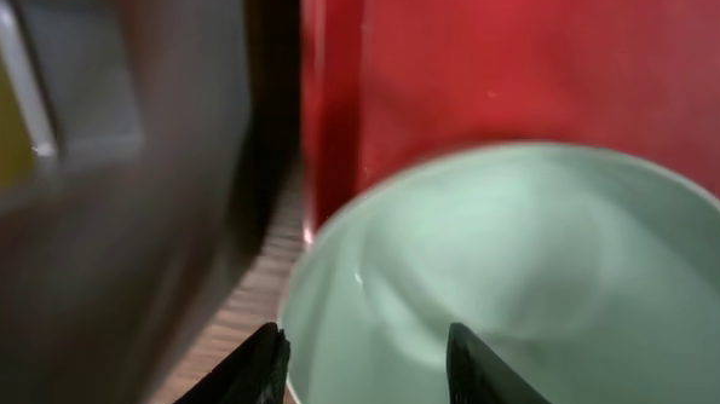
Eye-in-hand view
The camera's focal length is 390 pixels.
Work out how far the light-blue bowl @ x=525, y=276 is from point x=466, y=257. (Unit: centimeters) Reply in plain English.
roughly 2.3 centimetres
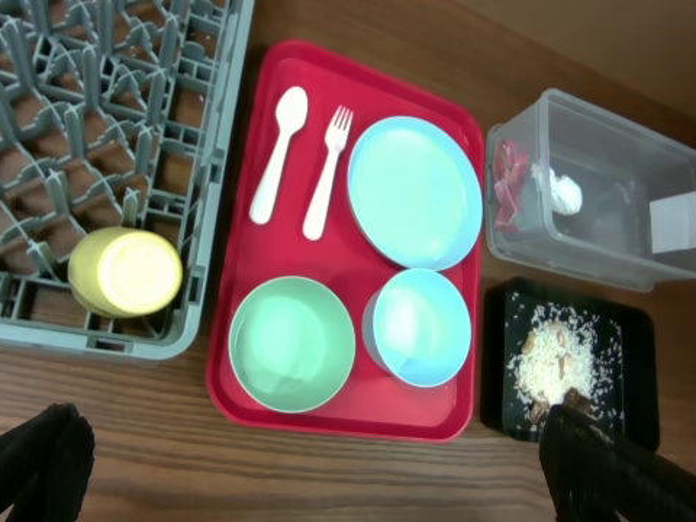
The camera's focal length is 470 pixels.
Work out how far the black tray @ x=619, y=392 is from point x=556, y=477. (Unit: centimeters) Reply in plain English.
roughly 67.1 centimetres
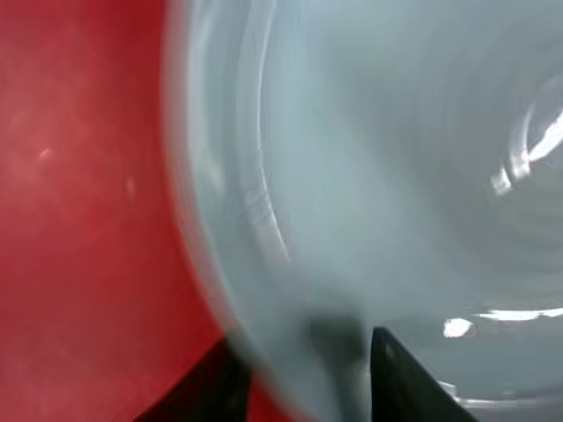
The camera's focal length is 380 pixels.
Work out how far the plate @ x=440, y=176 is from point x=175, y=347. (Unit: centimeters) Reply in plain English.
roughly 8.1 centimetres
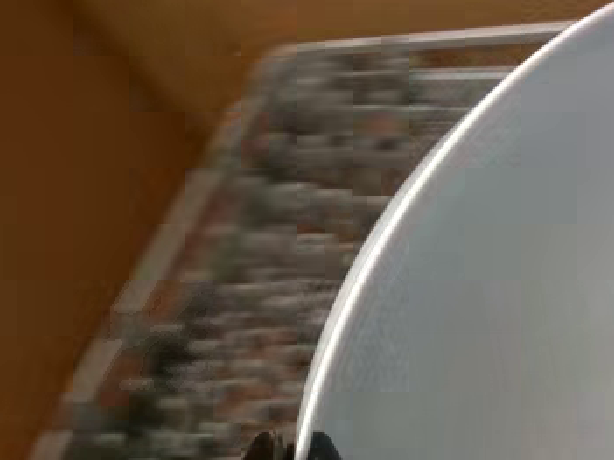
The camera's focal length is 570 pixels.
Work out how far the round light-blue plate @ x=613, y=296 is from point x=133, y=53. (Unit: centimeters) Reply in plain English.
roughly 66.1 centimetres
